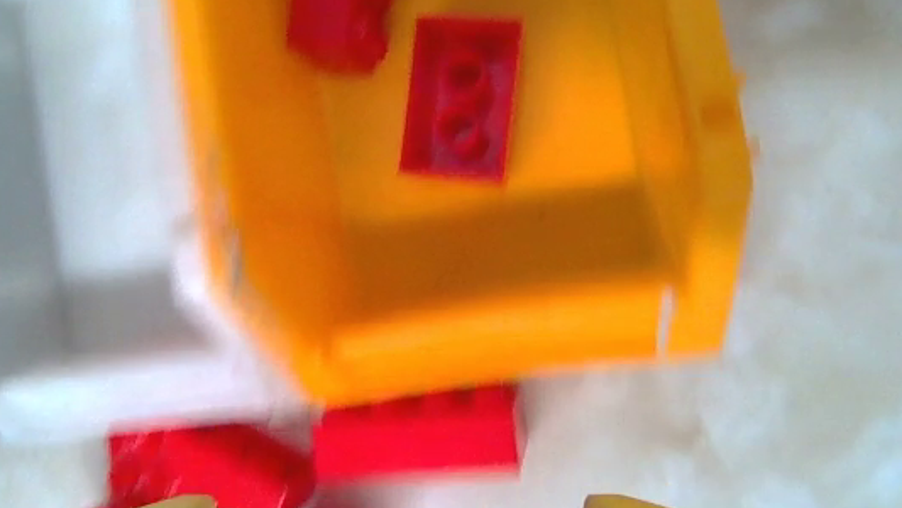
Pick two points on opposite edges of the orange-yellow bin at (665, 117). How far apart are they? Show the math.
True size ~ 12.2 cm
Edge pixels: (186, 143), (730, 66)
Size in pixels = sqrt((730 - 186)**2 + (143 - 66)**2) = 549 px
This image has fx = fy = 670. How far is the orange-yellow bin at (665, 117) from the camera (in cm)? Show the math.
Distance = focal length * true size / size in pixels = 670 * 12.2 / 549 = 14.9 cm
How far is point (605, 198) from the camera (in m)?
0.211
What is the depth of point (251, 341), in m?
0.176
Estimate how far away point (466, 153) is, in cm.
19.8
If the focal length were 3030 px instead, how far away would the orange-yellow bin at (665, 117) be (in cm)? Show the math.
Distance = focal length * true size / size in pixels = 3030 * 12.2 / 549 = 67.3 cm
